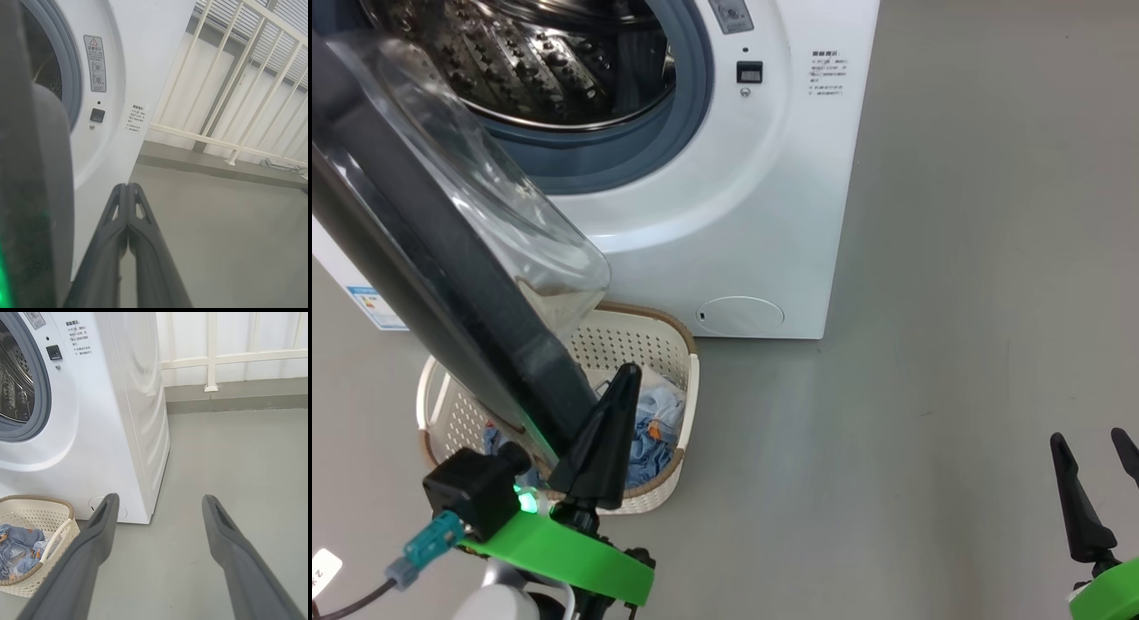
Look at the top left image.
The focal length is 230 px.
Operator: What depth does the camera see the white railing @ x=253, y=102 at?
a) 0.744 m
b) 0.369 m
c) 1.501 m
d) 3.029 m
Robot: c)
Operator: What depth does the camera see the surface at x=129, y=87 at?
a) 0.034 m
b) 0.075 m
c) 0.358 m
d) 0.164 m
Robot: c)
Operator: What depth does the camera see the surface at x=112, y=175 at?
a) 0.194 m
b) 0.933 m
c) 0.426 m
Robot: c)
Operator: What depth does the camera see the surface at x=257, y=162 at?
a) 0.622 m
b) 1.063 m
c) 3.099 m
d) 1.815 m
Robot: d)
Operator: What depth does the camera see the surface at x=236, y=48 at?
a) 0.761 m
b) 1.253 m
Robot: b)
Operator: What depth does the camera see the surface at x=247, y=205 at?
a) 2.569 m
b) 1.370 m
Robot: b)
